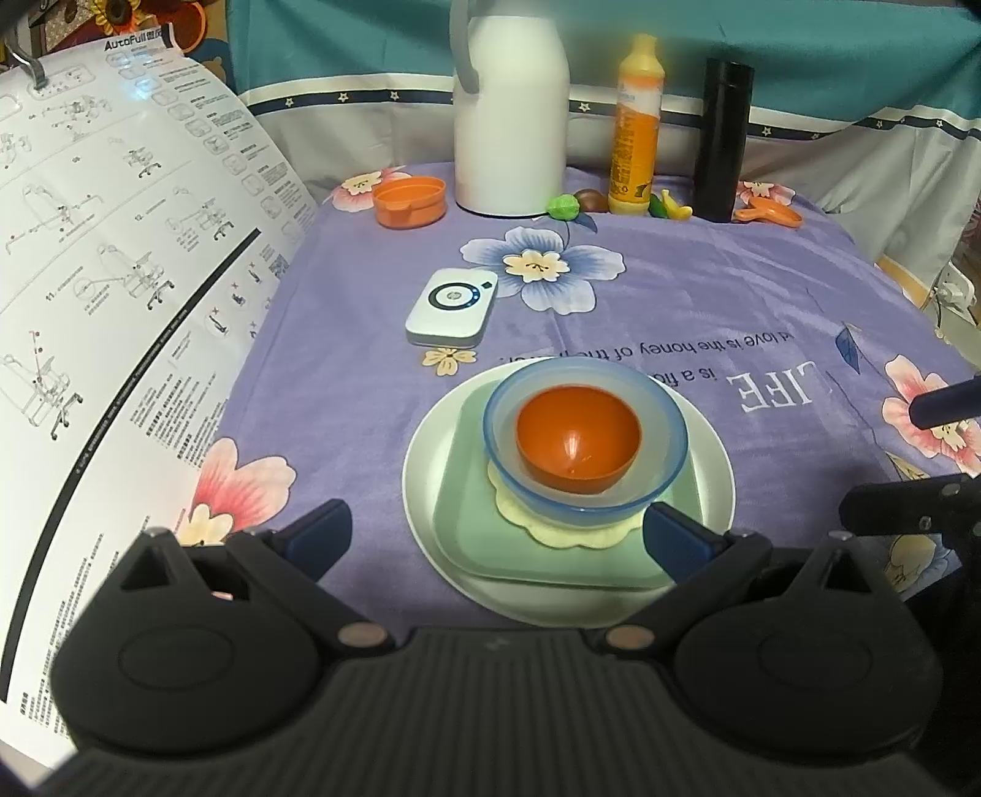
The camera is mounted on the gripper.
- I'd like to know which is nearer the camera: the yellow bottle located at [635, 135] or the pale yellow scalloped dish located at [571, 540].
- The pale yellow scalloped dish.
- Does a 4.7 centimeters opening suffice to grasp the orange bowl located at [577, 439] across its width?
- No.
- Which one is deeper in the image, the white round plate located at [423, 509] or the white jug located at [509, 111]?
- The white jug.
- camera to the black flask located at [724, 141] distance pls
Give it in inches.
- Approximately 18.6 inches.
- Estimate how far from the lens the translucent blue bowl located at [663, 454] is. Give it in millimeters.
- Approximately 217 millimeters.
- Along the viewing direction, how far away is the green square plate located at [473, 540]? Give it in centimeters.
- Approximately 22.7 centimeters.
